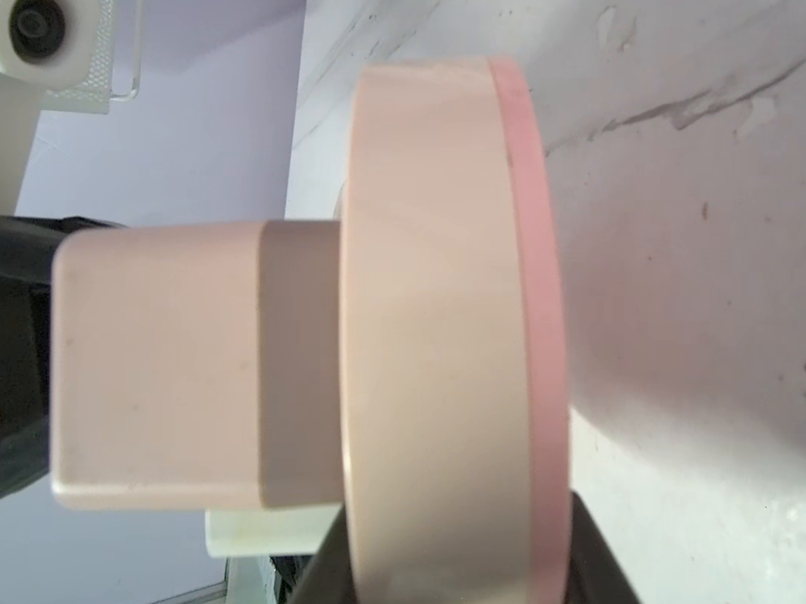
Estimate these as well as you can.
Operator: What's the distance to the round socket at x=447, y=338 from the camera position, in cm? Use a full sentence.
Robot: The estimated depth of the round socket at x=447, y=338 from the camera is 6.6 cm.
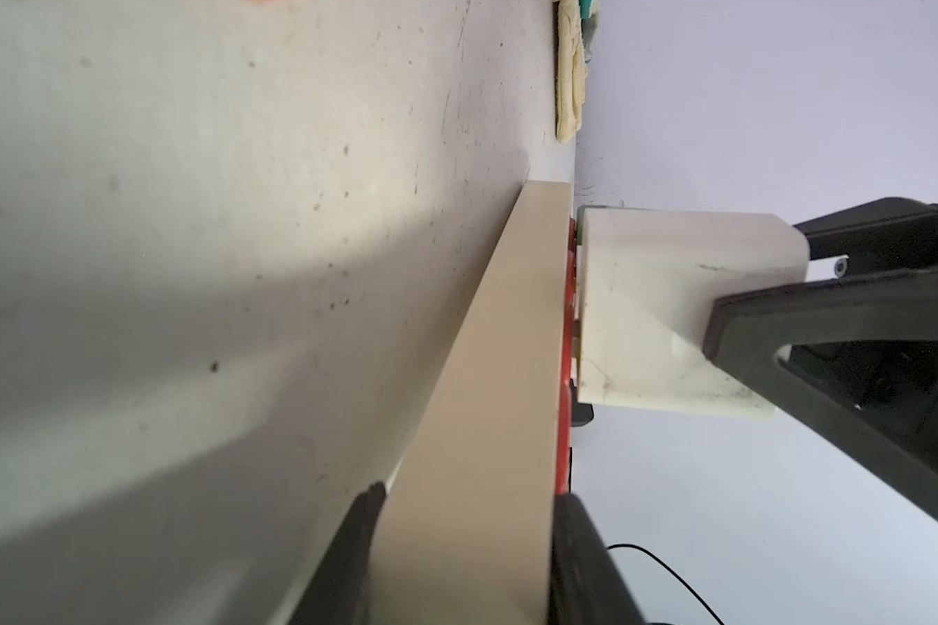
Operator: What's the distance to the white plug from the camera position, in cm? Use a full sentence.
Robot: The estimated depth of the white plug from the camera is 15.0 cm.
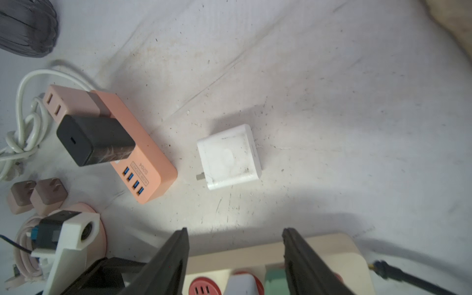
Operator: What's the distance to the loose white charger from the camera position, in cm? Use a full sentence.
Robot: The estimated depth of the loose white charger from the camera is 16.9 cm.
